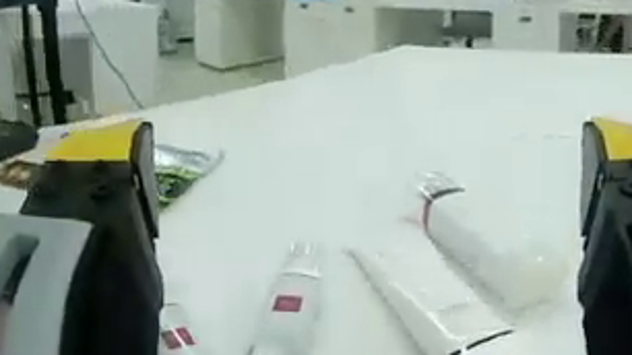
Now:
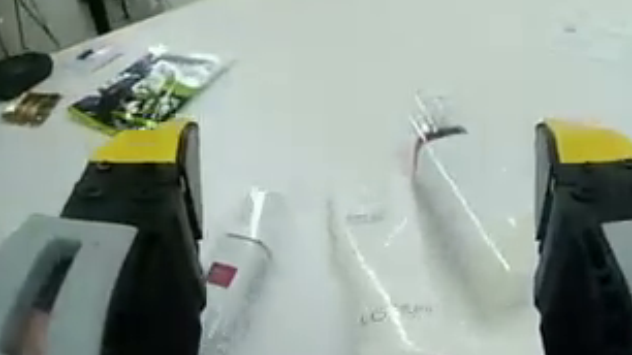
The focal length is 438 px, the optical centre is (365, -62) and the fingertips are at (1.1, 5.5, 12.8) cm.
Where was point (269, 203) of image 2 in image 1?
[314, 248]
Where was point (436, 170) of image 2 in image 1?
[447, 217]
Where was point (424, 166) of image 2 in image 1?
[435, 216]
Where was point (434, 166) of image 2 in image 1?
[445, 214]
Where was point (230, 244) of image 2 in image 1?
[289, 280]
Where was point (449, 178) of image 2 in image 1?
[463, 216]
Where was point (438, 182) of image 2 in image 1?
[450, 225]
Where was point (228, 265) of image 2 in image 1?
[292, 296]
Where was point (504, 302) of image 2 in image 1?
[529, 302]
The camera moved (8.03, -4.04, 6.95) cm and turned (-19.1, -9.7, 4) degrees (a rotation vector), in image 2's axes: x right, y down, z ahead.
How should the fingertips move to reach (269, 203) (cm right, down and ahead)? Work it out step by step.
Same point in image 1: (314, 248)
Lens distortion: too large to triangulate
Depth ≈ 22.5 cm
Right of the camera ≈ -5.8 cm
Down from the camera ≈ 16.0 cm
From the fingertips = (right, down, depth) - fingertips = (-5.8, 16.0, 22.5) - (1.1, 5.5, 12.8) = (-6.9, 10.5, 9.7) cm
Between the fingers? no
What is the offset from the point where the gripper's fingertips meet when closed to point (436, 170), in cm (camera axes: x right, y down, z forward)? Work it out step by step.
Same point in image 1: (447, 217)
Lens distortion: too large to triangulate
Depth ≈ 23.7 cm
Right of the camera ≈ 4.3 cm
Down from the camera ≈ 14.1 cm
From the fingertips = (right, down, depth) - fingertips = (4.3, 14.1, 23.7) - (1.1, 5.5, 12.8) = (3.2, 8.6, 10.9) cm
Between the fingers? no
